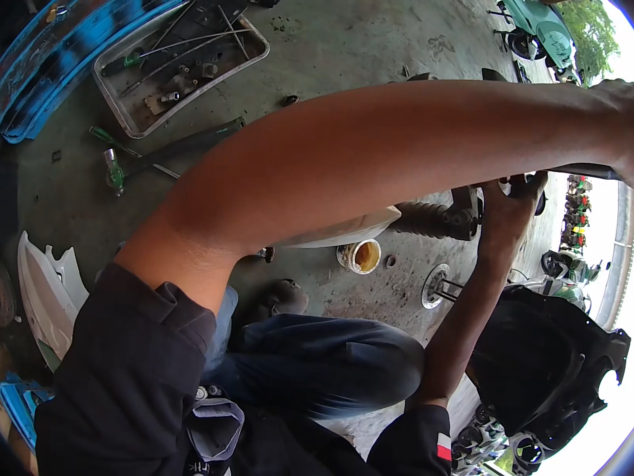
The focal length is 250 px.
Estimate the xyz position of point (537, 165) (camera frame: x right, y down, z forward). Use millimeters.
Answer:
(95, -31, 70)

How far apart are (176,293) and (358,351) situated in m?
0.29

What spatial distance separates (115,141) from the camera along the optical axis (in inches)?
15.04

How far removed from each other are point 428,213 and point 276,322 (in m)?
0.41

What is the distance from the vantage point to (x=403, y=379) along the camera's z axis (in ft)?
0.90

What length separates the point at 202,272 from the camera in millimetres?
112

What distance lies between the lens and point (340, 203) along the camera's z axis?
104 mm

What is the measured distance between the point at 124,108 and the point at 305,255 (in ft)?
2.02

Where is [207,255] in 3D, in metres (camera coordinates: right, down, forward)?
(-0.056, 0.009, 0.116)

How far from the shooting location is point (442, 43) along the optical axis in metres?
0.80

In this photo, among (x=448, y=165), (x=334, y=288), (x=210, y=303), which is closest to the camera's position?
(x=448, y=165)

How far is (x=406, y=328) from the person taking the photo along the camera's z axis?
1.01m

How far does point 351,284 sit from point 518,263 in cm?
202.8

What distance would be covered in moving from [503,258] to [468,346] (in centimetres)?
13.5

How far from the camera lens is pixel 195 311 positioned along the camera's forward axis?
0.324 feet

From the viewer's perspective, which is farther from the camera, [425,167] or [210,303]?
[210,303]

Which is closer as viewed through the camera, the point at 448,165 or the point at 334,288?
the point at 448,165

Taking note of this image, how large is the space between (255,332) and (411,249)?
25.08 inches

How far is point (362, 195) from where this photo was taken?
0.10 m

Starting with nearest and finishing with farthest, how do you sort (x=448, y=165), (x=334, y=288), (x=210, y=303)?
(x=448, y=165)
(x=210, y=303)
(x=334, y=288)

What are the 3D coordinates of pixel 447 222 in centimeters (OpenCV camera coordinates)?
(16.8, -2.0, 28.2)

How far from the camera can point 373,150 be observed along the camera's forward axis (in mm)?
88
